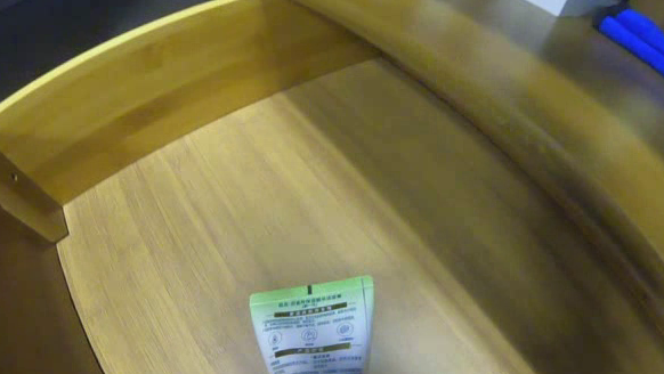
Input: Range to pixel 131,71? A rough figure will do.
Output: Approximately 175mm.
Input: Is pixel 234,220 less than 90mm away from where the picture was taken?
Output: No.
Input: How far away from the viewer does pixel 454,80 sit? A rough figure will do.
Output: Approximately 123mm.
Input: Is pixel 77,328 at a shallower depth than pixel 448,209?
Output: Yes.
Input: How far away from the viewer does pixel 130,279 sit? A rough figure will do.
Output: Approximately 178mm.
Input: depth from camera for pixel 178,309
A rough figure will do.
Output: Approximately 170mm.
